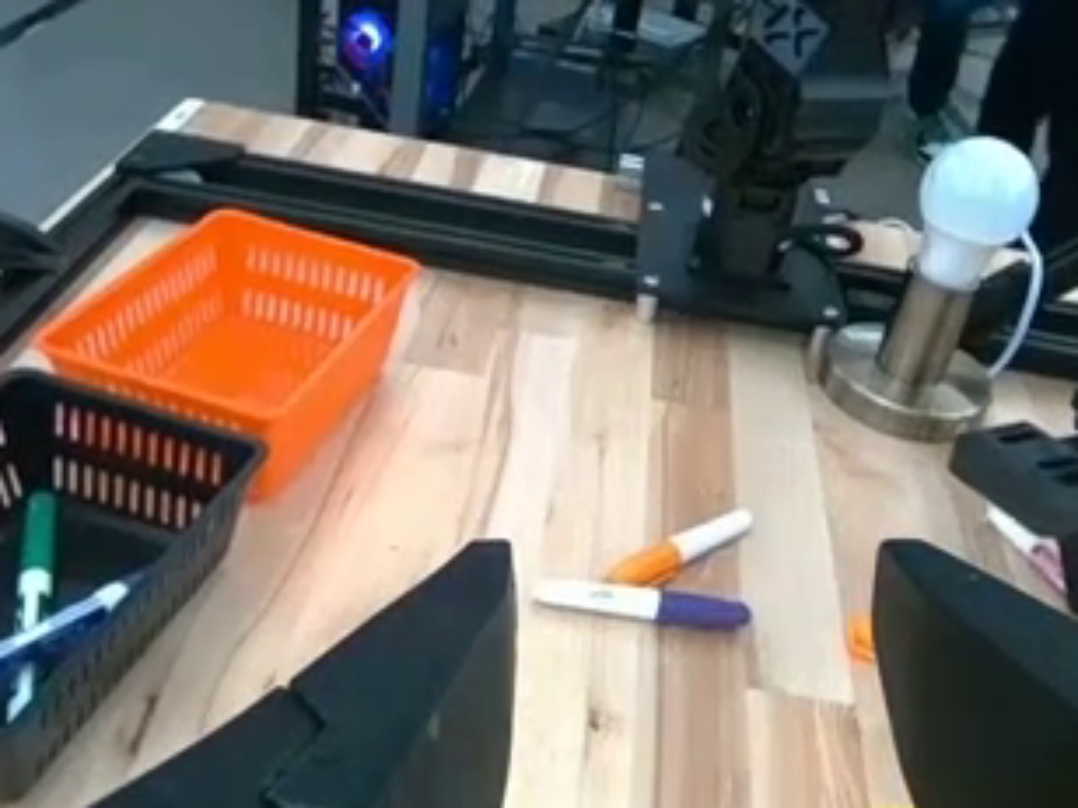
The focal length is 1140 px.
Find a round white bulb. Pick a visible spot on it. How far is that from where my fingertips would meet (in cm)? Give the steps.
Where the fingertips would meet: pixel (707, 600), depth ≈ 11.0 cm
Round white bulb: pixel (981, 180), depth ≈ 55.9 cm
Forward = object depth - fingertip depth = 55.9 - 11.0 = 44.9 cm
Right of the fingertips ≈ 17.7 cm
Down from the fingertips ≈ -12.9 cm
Distance = √(forward² + right² + down²) = √(44.9² + 17.7² + (-12.9)²) = 50.0 cm
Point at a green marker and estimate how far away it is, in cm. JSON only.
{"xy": [40, 533], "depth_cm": 43.4}
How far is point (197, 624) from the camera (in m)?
0.424
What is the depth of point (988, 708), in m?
0.082
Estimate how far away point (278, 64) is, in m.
3.250
